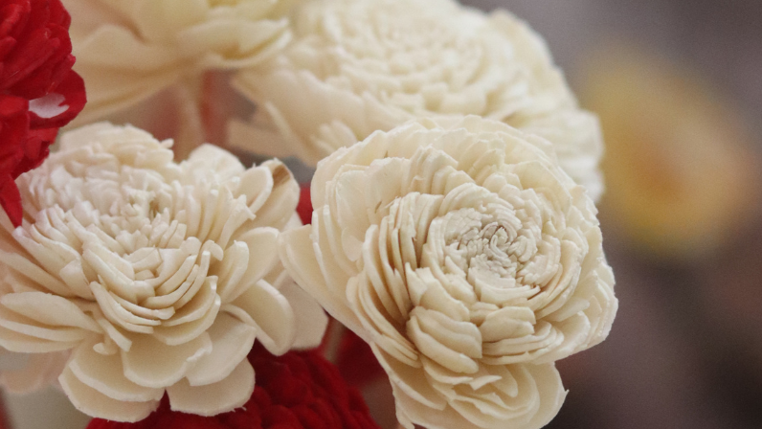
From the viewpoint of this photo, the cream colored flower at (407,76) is 31.3 cm away.
